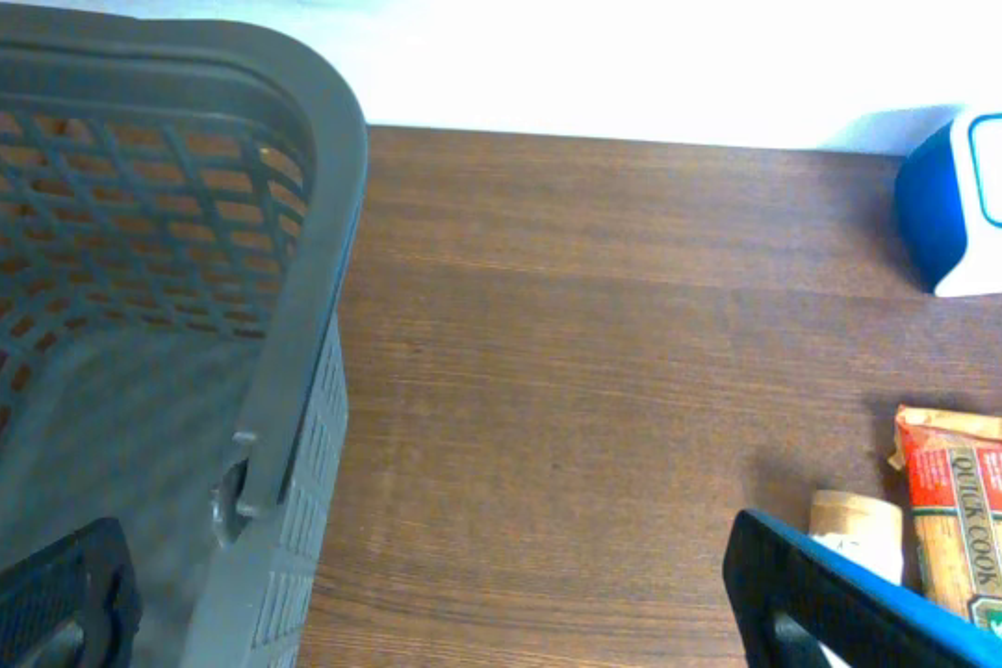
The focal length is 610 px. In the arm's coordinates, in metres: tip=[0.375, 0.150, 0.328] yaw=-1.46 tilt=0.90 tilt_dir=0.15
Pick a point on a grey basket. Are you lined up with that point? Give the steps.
Grey basket: pixel (164, 336)
Where the gripper would land if lowered vertically: (454, 605)
Gap right in the picture ≈ -0.226 m
Gap up in the picture ≈ 0.191 m
Picture right, in the arm's axes = (cos(yaw), sin(yaw)) = (cos(-1.46), sin(-1.46)) = (0.111, -0.994)
Picture up, in the arm's axes = (-sin(yaw), cos(yaw)) = (0.994, 0.111)
Move = gap right × picture right + gap up × picture up = -0.226 × (0.111, -0.994) + 0.191 × (0.994, 0.111) = (0.165, 0.246) m
New position = tip + move = (0.375, 0.150) + (0.165, 0.246) = (0.540, 0.396) m
Distance to move = √(0.165² + 0.246²) = 0.296 m
Lined up (within 0.02 m)? 0.296 ≥ 0.02, so no
